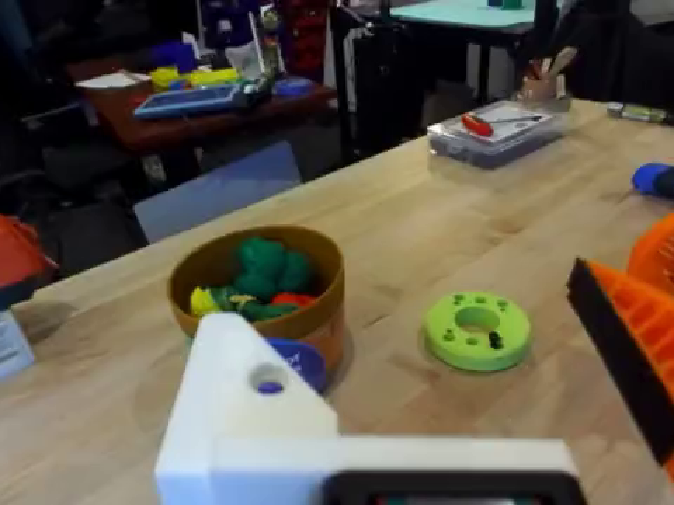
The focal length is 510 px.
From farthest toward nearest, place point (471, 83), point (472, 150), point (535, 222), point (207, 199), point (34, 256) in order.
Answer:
point (471, 83)
point (207, 199)
point (472, 150)
point (535, 222)
point (34, 256)

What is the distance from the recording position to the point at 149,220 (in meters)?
1.535

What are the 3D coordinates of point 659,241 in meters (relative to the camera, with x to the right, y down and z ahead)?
(0.278, -0.009, 0.443)

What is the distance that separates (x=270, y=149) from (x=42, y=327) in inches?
53.16

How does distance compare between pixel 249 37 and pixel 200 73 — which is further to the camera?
pixel 249 37

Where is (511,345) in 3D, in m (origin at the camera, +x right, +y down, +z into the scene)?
(0.140, 0.075, 0.409)

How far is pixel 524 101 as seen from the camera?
0.944 meters

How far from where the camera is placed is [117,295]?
0.559 metres

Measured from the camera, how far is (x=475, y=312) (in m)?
0.455

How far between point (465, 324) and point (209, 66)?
1962 millimetres

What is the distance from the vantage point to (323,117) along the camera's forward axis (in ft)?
12.397

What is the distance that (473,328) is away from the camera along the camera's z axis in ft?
1.483

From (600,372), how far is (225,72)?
1.839 metres

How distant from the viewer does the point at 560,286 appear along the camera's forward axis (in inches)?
19.70

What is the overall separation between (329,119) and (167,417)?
354.2 cm

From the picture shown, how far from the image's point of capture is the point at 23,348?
46.4cm

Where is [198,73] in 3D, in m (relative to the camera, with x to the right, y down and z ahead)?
(-0.531, -0.688, 1.969)

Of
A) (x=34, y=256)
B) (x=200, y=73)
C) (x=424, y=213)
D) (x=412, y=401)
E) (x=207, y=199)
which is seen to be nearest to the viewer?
(x=412, y=401)

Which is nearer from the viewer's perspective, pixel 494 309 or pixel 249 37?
pixel 494 309

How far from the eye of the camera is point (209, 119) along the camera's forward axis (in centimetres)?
150.7

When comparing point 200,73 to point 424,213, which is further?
point 200,73

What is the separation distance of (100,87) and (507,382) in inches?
78.83

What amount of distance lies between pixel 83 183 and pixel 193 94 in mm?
813
